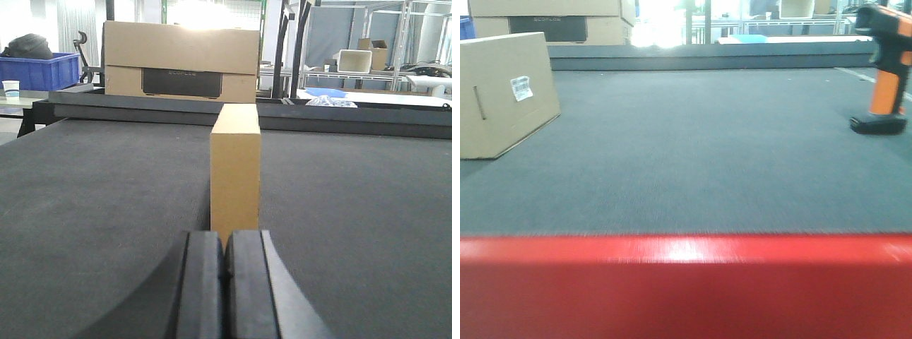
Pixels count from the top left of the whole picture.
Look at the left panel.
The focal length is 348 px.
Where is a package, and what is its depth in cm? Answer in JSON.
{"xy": [235, 170], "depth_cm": 36.5}
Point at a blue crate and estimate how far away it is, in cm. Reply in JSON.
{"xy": [43, 70], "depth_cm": 158.9}
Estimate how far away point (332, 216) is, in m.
0.528
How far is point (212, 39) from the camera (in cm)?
102.0
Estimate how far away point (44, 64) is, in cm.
157.4
